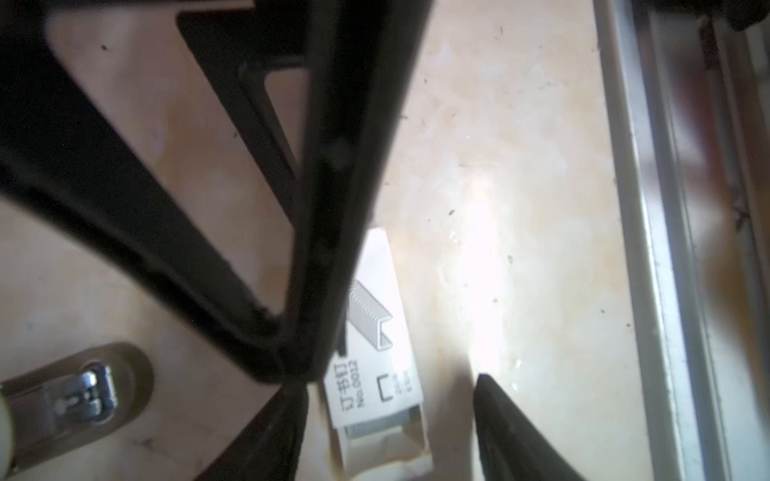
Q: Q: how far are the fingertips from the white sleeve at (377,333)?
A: around 2.3 centimetres
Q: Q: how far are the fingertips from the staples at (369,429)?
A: around 1.3 centimetres
